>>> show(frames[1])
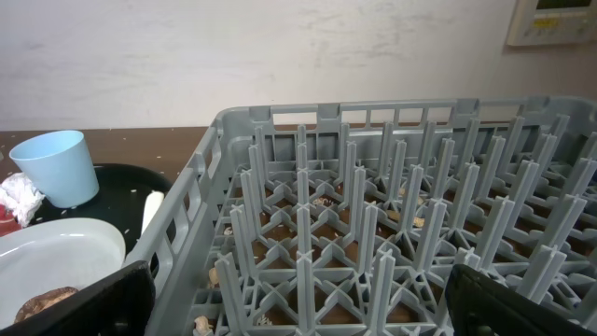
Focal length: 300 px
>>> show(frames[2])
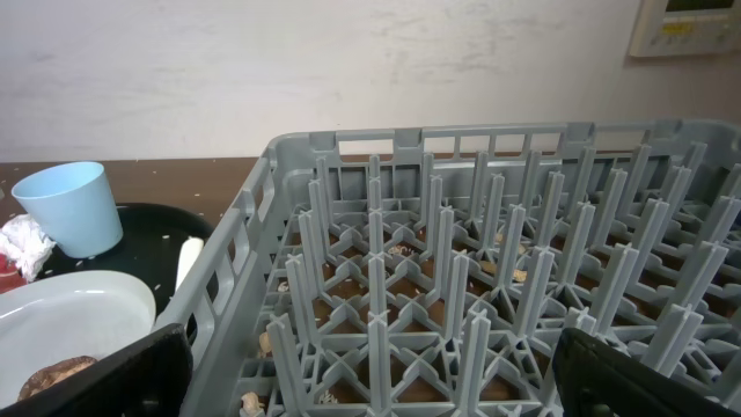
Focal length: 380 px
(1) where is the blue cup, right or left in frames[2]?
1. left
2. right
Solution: 1
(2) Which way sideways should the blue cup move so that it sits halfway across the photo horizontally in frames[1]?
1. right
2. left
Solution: 1
